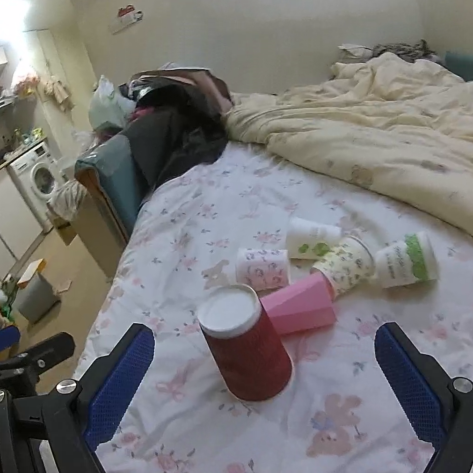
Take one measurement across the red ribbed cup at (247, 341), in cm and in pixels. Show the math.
Actual size ≈ 6.5 cm
Edge pixels: (214, 358), (274, 328)
Apparent size = √((274 − 214)² + (358 − 328)²) = 67 px
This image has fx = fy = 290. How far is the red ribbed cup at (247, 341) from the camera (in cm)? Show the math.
Distance from the camera = focal length × actual size ÷ apparent size = 290 × 6.5 ÷ 67 = 28.1 cm
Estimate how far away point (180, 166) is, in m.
0.905
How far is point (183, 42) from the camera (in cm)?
132.6
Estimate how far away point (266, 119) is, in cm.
85.7
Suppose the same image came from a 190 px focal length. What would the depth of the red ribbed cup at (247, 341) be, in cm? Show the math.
Distance from the camera = focal length × actual size ÷ apparent size = 190 × 6.5 ÷ 67 = 18.4 cm
